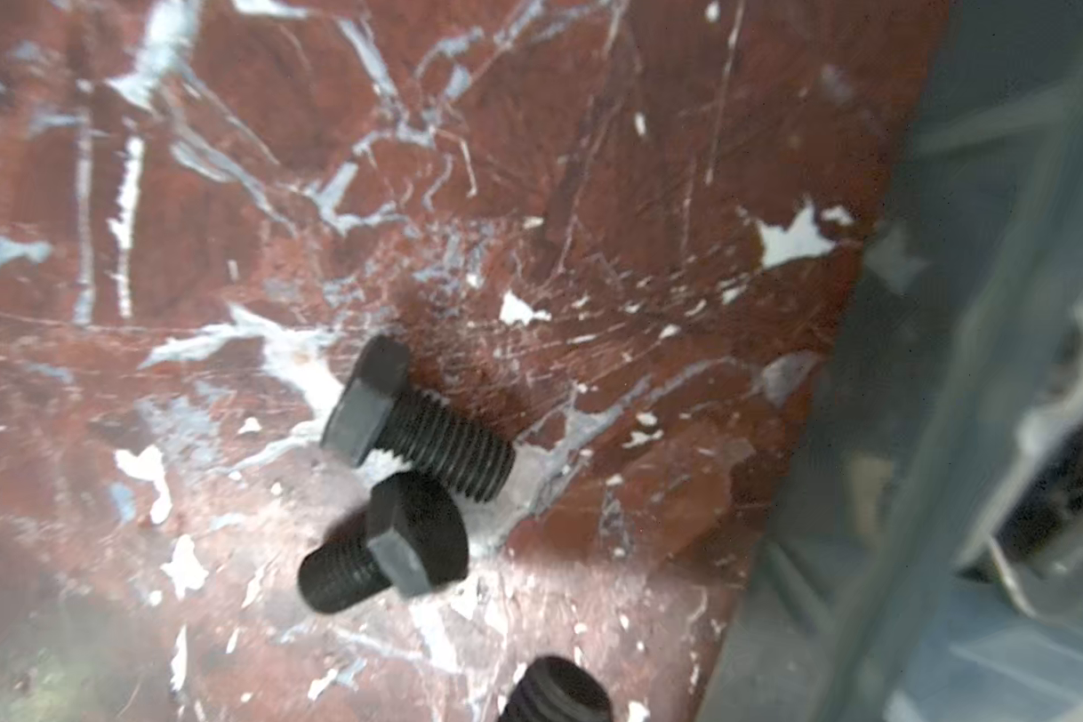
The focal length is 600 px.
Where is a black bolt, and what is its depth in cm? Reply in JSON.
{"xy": [383, 416], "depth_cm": 10.2}
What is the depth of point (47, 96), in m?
0.115
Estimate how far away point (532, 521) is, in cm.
12.6
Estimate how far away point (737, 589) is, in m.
0.126
